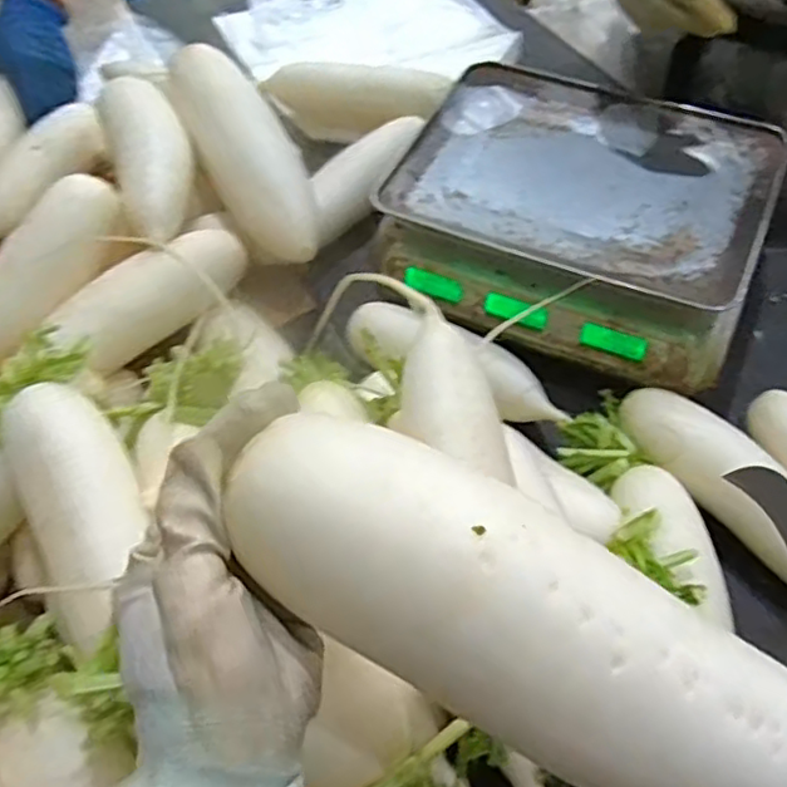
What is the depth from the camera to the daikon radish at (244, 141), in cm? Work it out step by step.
Edges: (186, 45), (307, 263)
Physical size across the line of sight ≈ 25.0 cm
Size in the image = √((307 − 186)² + (263 − 45)²) = 249 px
Focal length ≈ 750 px
Distance from the camera = focal length × physical size ÷ size in the image = 750 × 25.0 ÷ 249 = 75.3 cm
